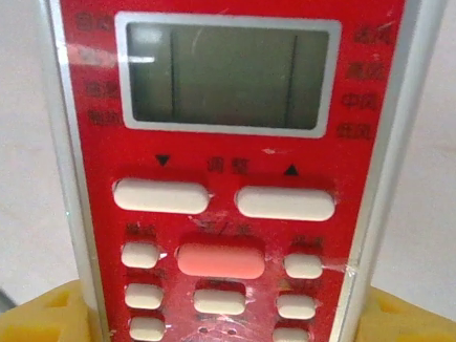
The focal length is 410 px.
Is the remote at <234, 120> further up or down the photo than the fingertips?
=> up
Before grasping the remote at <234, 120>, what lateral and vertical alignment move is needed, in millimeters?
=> right: 1, up: 52
